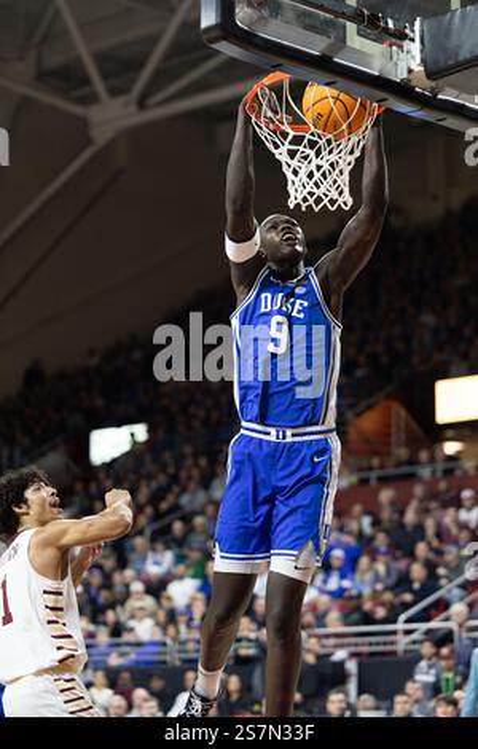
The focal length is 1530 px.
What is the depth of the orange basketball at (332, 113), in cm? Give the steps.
Opposite edges: (303, 94), (369, 119)
Physical span ≈ 34.9 cm
Span in the image = sqrt((369 - 303)^2 + (119 - 94)^2) = 71 px
Depth = focal length * physical span / span in the image = 1530 * 34.9 / 71 = 752.1 cm
